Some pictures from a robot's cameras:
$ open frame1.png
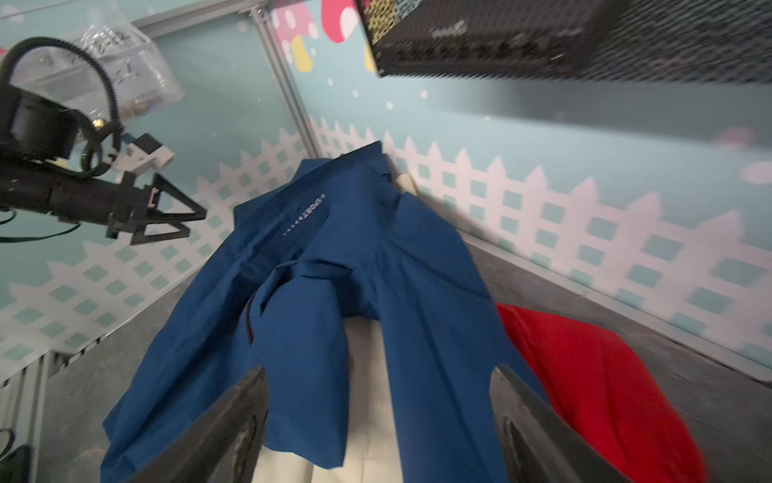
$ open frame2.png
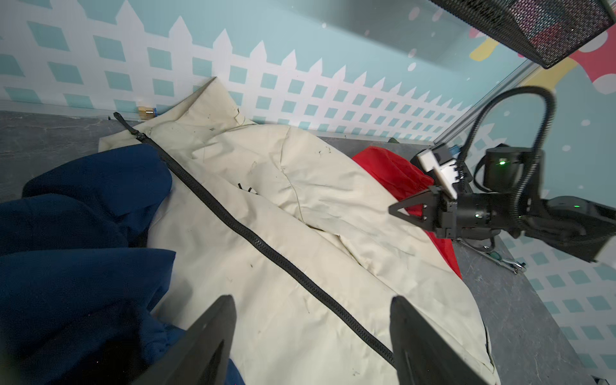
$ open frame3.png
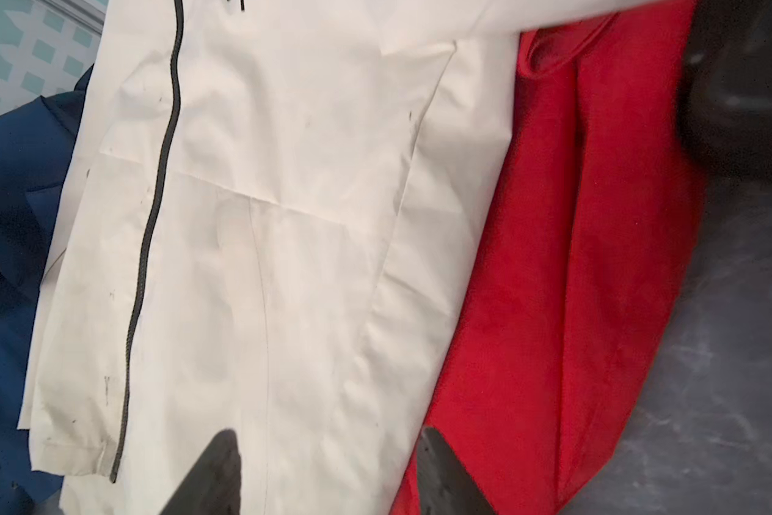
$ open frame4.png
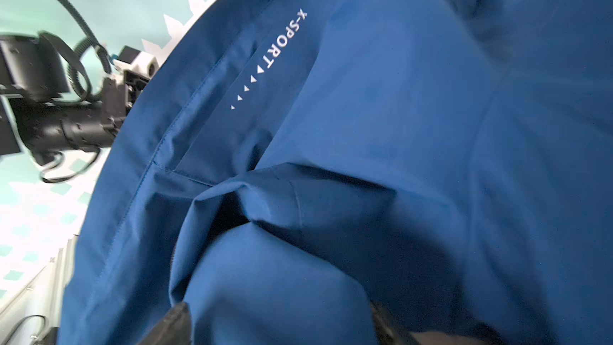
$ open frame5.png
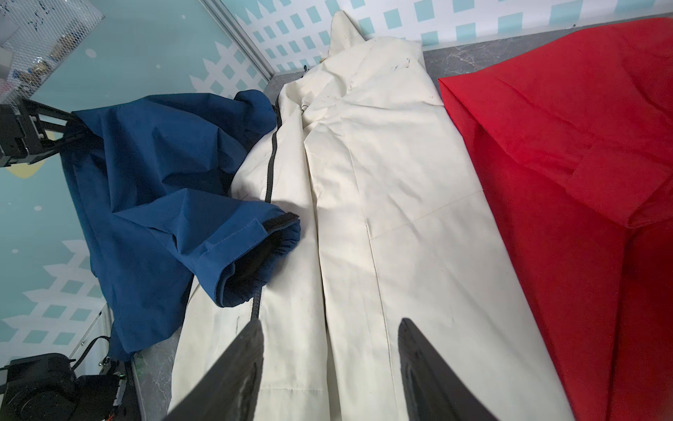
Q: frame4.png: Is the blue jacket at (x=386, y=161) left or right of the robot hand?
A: Right
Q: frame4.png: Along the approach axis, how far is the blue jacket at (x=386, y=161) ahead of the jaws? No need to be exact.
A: 0.04 metres
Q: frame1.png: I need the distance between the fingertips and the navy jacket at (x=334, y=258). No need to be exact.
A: 0.28 metres
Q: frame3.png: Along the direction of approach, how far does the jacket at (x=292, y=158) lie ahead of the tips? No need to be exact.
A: 0.15 metres
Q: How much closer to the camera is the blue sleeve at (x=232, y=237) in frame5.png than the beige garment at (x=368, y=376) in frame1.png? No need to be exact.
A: 0.08 metres
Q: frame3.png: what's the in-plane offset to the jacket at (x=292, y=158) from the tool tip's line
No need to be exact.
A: Left: 0.02 metres / up: 0.02 metres
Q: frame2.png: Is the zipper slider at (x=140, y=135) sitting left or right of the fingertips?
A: Left
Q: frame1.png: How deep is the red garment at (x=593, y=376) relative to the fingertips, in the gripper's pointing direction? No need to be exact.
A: 0.13 metres
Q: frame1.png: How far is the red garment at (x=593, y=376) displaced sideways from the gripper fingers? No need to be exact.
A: Right: 0.22 metres
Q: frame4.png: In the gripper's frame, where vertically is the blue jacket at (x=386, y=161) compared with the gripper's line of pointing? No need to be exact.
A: Up: 0.05 metres
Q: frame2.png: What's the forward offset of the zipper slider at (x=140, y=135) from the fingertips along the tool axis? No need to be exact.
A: 0.28 metres
